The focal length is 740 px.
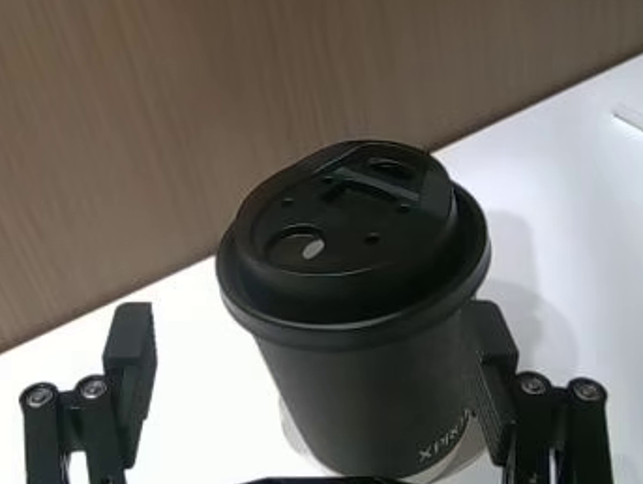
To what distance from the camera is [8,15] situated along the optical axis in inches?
12.19

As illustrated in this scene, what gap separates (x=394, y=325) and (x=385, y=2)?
25.4 centimetres

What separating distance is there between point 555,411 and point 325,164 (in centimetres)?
12.0

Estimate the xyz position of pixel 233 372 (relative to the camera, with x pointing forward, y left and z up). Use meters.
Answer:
(0.350, 0.042, -0.060)

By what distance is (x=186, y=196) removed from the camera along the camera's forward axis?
0.398 m

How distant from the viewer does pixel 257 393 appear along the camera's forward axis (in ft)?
1.111

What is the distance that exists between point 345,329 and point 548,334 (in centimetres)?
13.3

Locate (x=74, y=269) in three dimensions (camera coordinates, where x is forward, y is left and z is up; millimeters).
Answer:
(385, 131, -14)

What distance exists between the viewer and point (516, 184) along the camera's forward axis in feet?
1.328

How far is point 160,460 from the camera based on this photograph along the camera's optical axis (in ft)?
1.032

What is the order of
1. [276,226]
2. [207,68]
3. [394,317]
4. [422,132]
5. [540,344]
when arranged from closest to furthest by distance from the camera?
[394,317], [276,226], [540,344], [207,68], [422,132]

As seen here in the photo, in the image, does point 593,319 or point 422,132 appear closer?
point 593,319

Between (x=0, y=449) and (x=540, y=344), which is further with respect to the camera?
(x=0, y=449)

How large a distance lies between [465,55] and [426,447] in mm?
271

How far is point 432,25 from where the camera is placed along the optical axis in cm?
42.6

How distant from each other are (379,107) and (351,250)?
0.242 metres

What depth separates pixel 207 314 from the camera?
1.264 ft

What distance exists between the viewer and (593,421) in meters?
0.151

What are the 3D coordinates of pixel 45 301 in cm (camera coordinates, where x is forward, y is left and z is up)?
(38.6, 14.6, -3.1)

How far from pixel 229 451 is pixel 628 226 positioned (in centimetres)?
21.5

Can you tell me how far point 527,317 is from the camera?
1.029ft

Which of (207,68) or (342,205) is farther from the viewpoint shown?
(207,68)

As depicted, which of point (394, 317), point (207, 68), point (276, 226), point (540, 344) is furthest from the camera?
point (207, 68)
